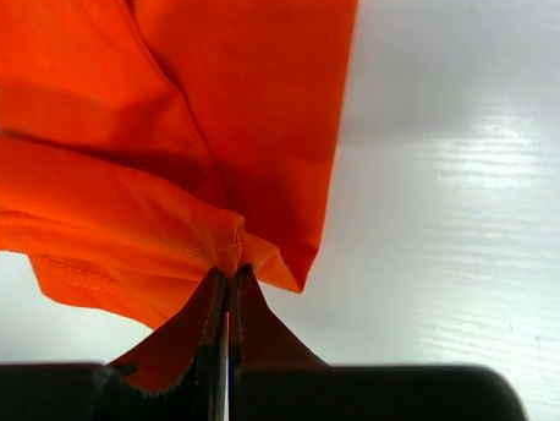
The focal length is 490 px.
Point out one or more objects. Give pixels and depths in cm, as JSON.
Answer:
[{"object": "orange t-shirt", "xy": [199, 63], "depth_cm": 16.9}, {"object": "table", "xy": [492, 160], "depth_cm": 16.3}]

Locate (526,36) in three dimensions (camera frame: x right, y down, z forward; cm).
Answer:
(7.0, -4.9, 14.1)

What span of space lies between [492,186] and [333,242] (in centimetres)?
6.4

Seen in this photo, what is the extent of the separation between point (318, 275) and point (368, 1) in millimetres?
113

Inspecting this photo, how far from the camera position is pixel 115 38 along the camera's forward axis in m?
0.17

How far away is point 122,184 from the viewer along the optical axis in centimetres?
17.0

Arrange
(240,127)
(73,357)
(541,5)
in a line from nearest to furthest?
(541,5)
(240,127)
(73,357)

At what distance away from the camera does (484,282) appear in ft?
0.62

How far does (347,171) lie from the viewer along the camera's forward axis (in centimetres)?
18.1

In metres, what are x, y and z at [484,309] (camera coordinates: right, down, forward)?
(0.081, 0.039, 0.196)

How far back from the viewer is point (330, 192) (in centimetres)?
18.8

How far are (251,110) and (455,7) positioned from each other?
72mm

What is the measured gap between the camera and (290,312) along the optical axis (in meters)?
0.23

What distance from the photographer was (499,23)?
141 millimetres

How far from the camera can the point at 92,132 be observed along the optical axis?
19.4 centimetres

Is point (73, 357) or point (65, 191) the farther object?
point (73, 357)

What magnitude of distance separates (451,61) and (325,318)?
0.413 ft

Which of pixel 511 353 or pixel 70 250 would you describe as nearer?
pixel 70 250
